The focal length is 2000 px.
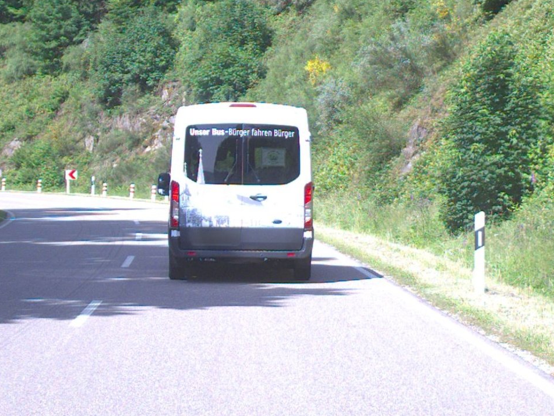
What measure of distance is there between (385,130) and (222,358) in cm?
4566

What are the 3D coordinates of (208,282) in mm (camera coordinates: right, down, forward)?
(-921, 996, 26871)

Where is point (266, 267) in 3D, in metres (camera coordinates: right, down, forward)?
(-0.14, 0.81, 27.64)

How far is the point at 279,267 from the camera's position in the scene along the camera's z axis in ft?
90.6

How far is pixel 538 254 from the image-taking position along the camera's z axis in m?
31.9

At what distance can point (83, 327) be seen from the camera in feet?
64.6

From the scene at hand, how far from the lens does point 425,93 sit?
6520 cm

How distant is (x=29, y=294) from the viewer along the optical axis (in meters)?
24.5

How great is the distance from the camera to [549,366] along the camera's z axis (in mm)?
16133

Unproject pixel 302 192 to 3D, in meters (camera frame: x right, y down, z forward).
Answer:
(0.33, -0.20, 26.60)

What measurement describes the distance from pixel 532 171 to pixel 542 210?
3.76 meters

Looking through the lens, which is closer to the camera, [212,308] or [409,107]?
[212,308]

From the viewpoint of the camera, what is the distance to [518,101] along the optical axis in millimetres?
40006

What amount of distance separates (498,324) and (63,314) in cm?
463

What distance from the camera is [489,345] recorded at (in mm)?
17814

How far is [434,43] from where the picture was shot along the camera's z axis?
216 feet

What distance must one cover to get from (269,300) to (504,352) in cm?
696

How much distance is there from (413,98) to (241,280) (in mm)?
39260

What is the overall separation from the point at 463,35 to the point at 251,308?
43.4 m
